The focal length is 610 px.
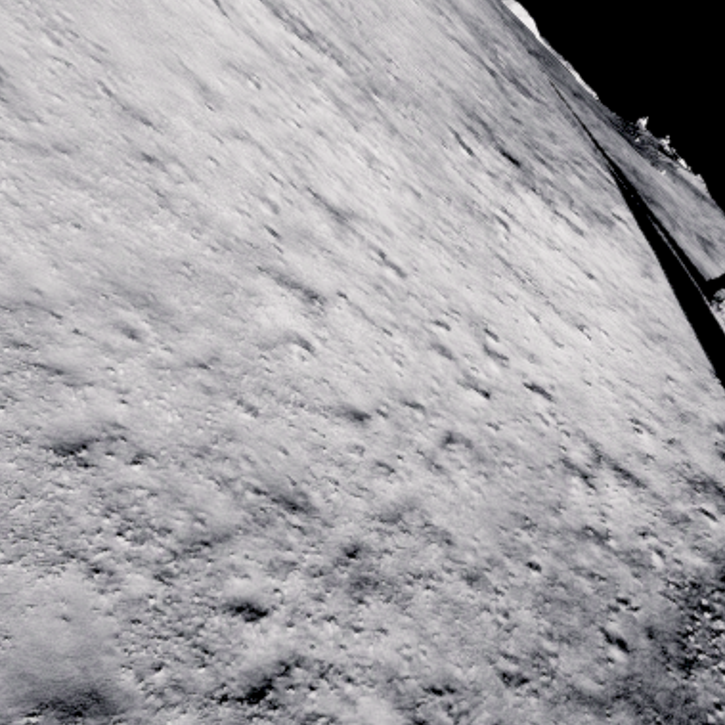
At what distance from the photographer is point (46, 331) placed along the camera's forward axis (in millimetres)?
9152

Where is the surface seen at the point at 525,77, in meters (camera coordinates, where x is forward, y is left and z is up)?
(34.20, -9.43, 16.33)

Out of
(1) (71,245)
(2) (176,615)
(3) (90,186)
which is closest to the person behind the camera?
(2) (176,615)

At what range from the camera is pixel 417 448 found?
43.7ft

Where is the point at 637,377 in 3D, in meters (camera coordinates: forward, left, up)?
(22.57, -10.74, -0.59)

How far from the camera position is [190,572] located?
8.77 meters

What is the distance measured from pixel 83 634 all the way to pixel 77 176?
23.2 ft

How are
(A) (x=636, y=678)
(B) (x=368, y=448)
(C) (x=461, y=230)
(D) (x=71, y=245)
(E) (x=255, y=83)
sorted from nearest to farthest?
(D) (x=71, y=245), (B) (x=368, y=448), (A) (x=636, y=678), (E) (x=255, y=83), (C) (x=461, y=230)

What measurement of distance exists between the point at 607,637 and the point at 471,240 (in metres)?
12.2

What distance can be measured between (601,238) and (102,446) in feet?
83.6

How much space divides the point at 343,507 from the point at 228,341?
363 centimetres

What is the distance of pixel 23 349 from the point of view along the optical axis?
8.82m

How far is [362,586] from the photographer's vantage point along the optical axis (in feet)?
34.7

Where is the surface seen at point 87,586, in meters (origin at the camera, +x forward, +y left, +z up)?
(7.79, 3.22, -2.68)

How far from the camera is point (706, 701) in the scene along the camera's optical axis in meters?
14.5

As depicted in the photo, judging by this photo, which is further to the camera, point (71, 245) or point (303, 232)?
point (303, 232)

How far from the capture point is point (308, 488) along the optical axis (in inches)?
429

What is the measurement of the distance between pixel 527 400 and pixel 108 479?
1172cm

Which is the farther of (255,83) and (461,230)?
(461,230)

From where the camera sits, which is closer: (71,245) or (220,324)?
(71,245)

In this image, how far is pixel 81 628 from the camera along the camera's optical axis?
7513 millimetres

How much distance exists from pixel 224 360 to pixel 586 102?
7451 centimetres

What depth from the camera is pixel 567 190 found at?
28.3 metres
